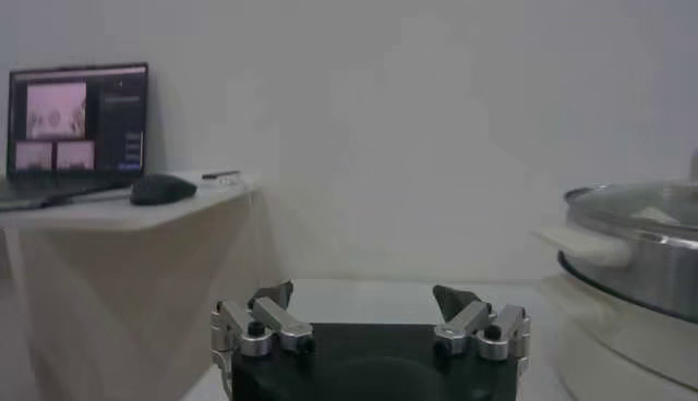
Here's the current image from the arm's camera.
**From where this photo was taken, how far away is the surface at (673, 133)?
A. 43.0 centimeters B. 86.0 centimeters C. 60.8 centimeters**
C.

**What's the distance from my viewpoint to the surface at (151, 47)?
A. 145.8 centimeters B. 21.6 centimeters C. 40.8 centimeters D. 77.1 centimeters**
D.

**Of the surface at (176, 170) and the surface at (582, 94), which is a longer way from the camera?
A. the surface at (176, 170) B. the surface at (582, 94)**
A.

**What's the distance to the surface at (97, 60) from the camera position?
A. 24.5 centimeters B. 144.4 centimeters C. 80.0 centimeters D. 44.3 centimeters**
C.

**Give the depth of the surface at (80, 51) relative to the camera.
A. 344.1 centimeters B. 211.9 centimeters C. 130.5 centimeters D. 80.3 centimeters**
D.

**For this image, determine the depth of the surface at (86, 116).
A. 315.4 centimeters B. 199.0 centimeters C. 125.5 centimeters D. 79.2 centimeters**
D.

